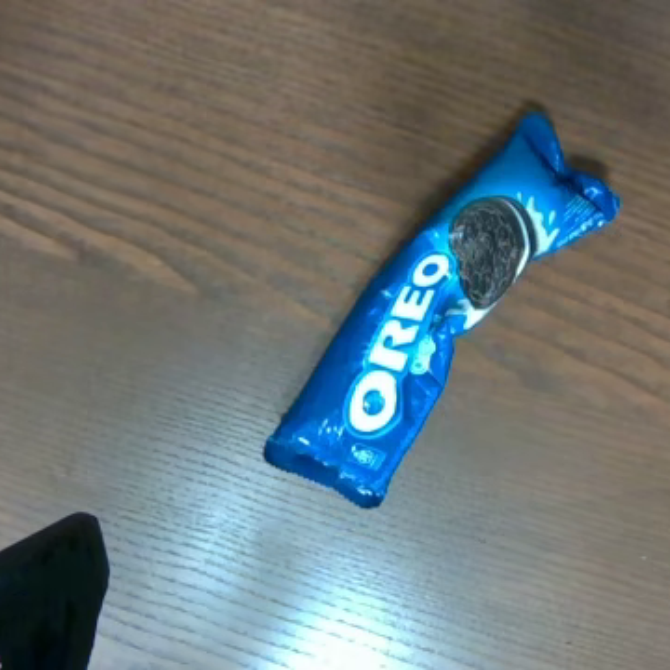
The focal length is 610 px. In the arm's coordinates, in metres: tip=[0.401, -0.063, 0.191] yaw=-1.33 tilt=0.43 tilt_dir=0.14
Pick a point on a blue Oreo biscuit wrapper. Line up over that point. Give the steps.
Blue Oreo biscuit wrapper: at (531, 203)
Spot straight below the gripper: (370, 400)
Gap right in the picture ~ 0.069 m
Gap up in the picture ~ 0.087 m
Picture right, in the arm's axes = (cos(yaw), sin(yaw)) = (cos(-1.33), sin(-1.33)) = (0.238, -0.971)
Picture up, in the arm's axes = (-sin(yaw), cos(yaw)) = (0.971, 0.238)
Move = gap right * picture right + gap up * picture up = 0.069 * (0.238, -0.971) + 0.087 * (0.971, 0.238) = (0.101, -0.046) m
Target = tip + move = (0.401, -0.063) + (0.101, -0.046) = (0.502, -0.109) m
Distance to move = sqrt(0.101**2 + (-0.046)**2) = 0.111 m
Lined up already (within 0.02 m)? 0.111 >= 0.02, so no
